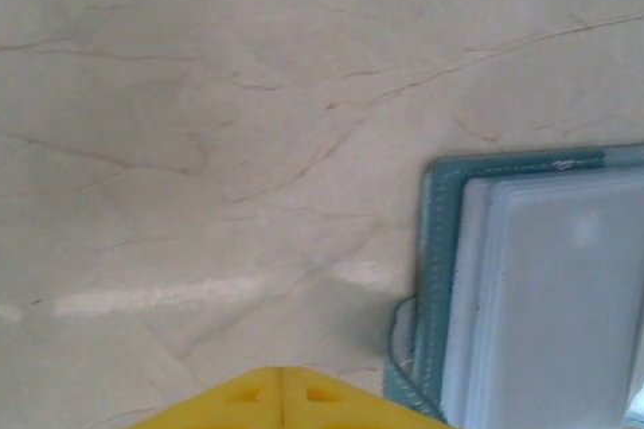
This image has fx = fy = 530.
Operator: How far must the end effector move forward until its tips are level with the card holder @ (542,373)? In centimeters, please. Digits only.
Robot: 5.4
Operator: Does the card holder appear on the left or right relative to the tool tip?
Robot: right
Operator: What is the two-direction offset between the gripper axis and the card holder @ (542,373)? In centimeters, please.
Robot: right: 8.2 / down: 4.9
